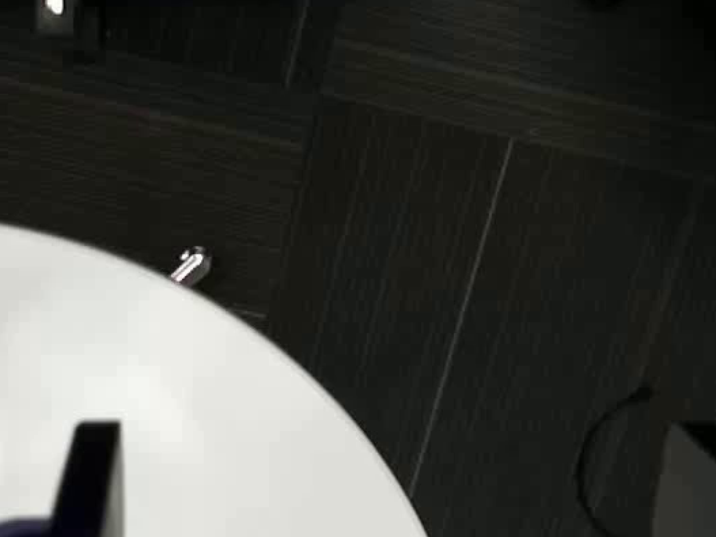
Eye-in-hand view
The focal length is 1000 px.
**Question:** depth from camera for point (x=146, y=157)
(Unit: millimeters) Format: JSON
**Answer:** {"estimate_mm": 1268}

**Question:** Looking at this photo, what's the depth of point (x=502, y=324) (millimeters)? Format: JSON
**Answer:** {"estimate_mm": 1410}

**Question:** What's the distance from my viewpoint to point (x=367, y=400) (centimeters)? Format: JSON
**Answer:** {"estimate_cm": 139.2}

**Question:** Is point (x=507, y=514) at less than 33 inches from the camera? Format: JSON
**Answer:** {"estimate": false}

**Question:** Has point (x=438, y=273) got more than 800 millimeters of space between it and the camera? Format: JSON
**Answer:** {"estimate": true}

